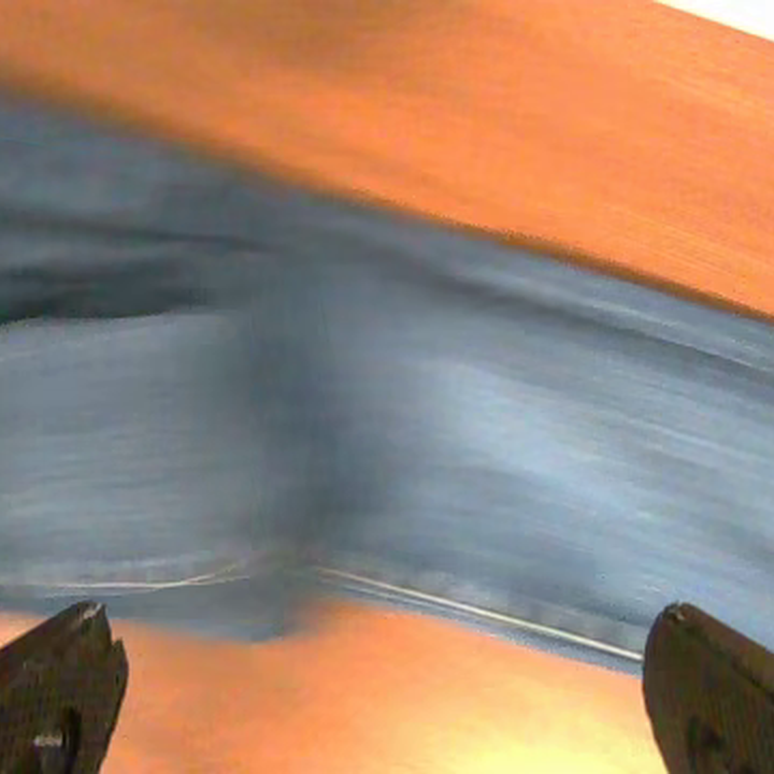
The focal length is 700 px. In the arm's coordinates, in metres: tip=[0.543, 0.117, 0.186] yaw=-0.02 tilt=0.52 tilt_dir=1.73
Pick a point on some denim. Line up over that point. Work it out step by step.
Denim: pixel (121, 377)
Where the gripper would land: (430, 506)
Error right in the picture ≈ -0.136 m
Error up in the picture ≈ 0.053 m
Picture right, in the arm's axes = (cos(yaw), sin(yaw)) = (cos(-0.02), sin(-0.02)) = (1.000, -0.020)
Picture up, in the arm's axes = (-sin(yaw), cos(yaw)) = (0.020, 1.000)
Move = error right × picture right + error up × picture up = -0.136 × (1.000, -0.020) + 0.053 × (0.020, 1.000) = (-0.135, 0.056) m
Target = tip + move = (0.543, 0.117) + (-0.135, 0.056) = (0.408, 0.173) m
Length of the move = √((-0.135)² + 0.056²) = 0.146 m
Already lined up (within 0.02 m)? 0.146 ≥ 0.02, so no
